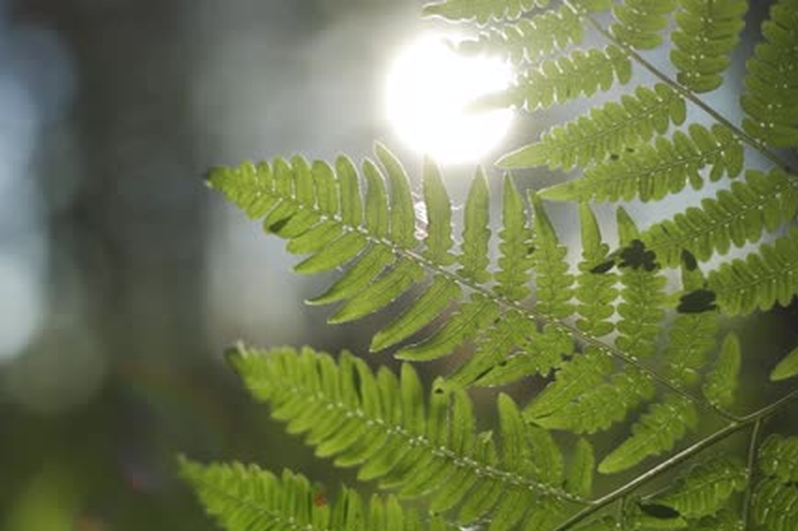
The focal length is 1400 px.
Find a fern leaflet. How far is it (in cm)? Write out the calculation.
Position in the image: (415, 438)
Edge pixels: (232, 359), (572, 505)
Size in pixels = √((572 − 232)² + (505 − 359)²) = 370 px
True size ≈ 7.3 cm
Depth = focal length × true size / size in pixels = 1400 × 7.3 / 370 = 27.6 cm
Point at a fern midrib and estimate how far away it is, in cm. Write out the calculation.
Position in the image: (505, 301)
Edge pixels: (258, 186), (733, 417)
Size in pixels = √((733 − 258)² + (417 − 186)²) = 528 px
True size ≈ 10.8 cm
Depth = focal length × true size / size in pixels = 1400 × 10.8 / 528 = 28.6 cm
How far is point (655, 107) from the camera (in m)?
0.304
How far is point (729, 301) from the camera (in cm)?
28.4
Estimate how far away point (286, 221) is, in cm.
28.0
